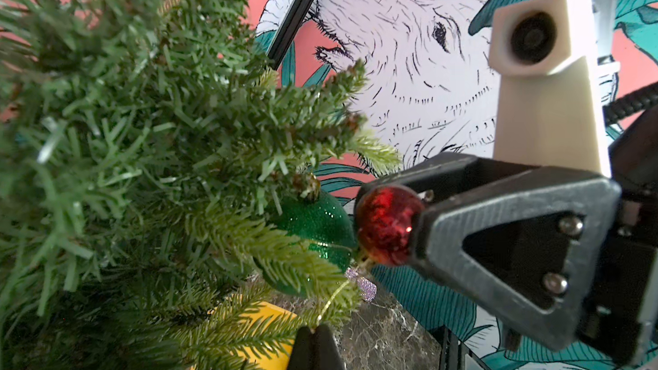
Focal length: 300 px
Need to align with the glossy red ball at <388, 225>: what's my horizontal and vertical correction in meters?
Right by 0.025 metres, then up by 0.027 metres.
